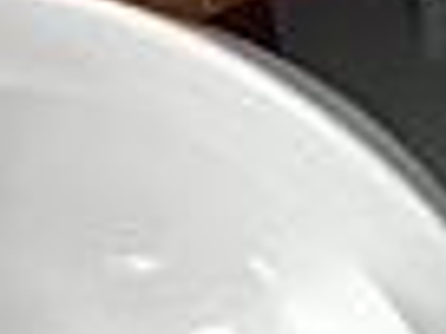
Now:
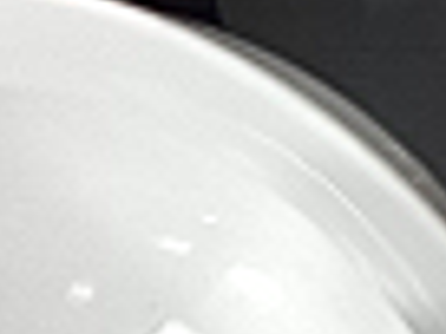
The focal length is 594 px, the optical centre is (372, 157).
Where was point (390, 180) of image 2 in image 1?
moved
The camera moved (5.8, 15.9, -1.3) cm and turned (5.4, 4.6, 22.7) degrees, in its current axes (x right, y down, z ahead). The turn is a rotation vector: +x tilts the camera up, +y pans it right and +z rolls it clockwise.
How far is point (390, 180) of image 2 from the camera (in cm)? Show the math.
In image 1: it moved, so can't triangulate
Estimated depth ≈ 11.7 cm
